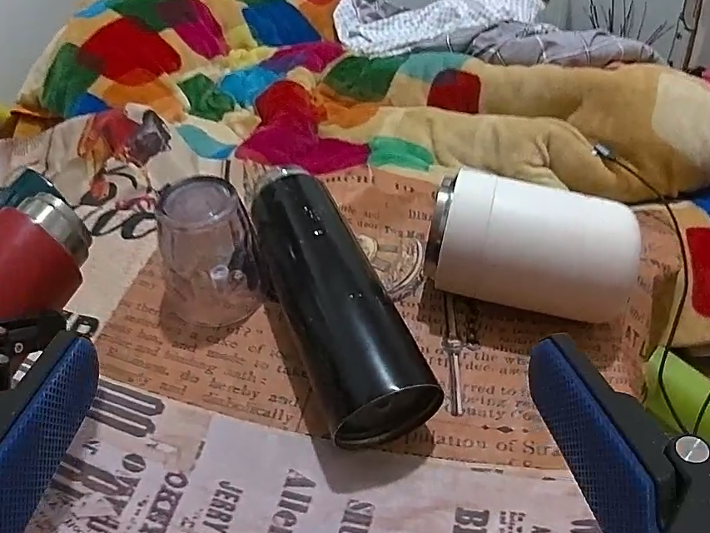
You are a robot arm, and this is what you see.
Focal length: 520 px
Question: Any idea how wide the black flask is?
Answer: around 2.3 inches

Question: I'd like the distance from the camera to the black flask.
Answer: around 11.1 inches

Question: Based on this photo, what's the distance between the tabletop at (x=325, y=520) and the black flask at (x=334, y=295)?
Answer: around 4.9 inches

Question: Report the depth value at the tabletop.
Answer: around 9.1 inches

